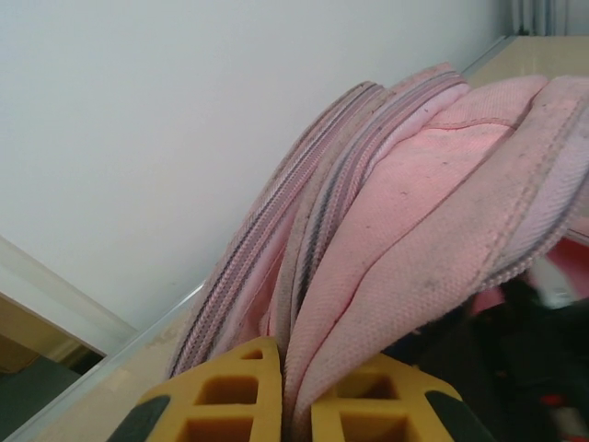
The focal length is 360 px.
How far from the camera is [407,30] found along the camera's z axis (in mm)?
609

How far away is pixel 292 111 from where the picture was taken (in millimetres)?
569

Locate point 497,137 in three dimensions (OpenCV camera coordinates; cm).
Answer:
(4.7, -1.9, 8.1)

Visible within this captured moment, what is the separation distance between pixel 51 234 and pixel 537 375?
1.760 ft

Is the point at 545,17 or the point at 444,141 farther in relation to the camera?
the point at 545,17

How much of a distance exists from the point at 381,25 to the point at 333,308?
62.2 cm

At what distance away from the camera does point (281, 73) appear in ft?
1.74

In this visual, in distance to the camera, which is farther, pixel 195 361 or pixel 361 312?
pixel 195 361

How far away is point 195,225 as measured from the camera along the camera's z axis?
576 millimetres

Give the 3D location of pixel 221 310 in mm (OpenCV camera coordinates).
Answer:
(-19, 26, 100)

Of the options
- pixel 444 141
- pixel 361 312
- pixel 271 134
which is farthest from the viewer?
pixel 271 134

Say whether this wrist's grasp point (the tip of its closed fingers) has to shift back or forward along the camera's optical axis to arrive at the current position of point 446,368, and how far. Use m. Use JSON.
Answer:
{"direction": "forward", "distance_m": 0.082}

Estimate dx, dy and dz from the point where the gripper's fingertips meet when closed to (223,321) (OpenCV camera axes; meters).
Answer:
(-0.020, -0.006, 0.005)

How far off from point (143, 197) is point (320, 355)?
1.643 feet

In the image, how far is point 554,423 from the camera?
12.9cm

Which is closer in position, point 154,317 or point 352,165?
point 352,165

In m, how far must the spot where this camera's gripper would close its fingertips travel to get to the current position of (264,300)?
0.02

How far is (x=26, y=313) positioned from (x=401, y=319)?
61.2 centimetres

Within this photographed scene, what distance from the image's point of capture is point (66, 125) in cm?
42.7

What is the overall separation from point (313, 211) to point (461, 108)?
0.05 meters

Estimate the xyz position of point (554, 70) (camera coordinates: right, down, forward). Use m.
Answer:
(0.397, -0.223, 0.534)

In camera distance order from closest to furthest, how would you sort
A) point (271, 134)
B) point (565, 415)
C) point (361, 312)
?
point (361, 312)
point (565, 415)
point (271, 134)

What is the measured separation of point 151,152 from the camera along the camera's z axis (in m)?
0.49

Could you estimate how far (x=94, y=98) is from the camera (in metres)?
0.43

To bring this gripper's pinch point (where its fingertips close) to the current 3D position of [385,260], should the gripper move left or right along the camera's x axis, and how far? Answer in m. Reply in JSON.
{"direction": "right", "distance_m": 0.018}

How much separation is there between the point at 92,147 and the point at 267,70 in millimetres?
260

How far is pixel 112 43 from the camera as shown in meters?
0.41
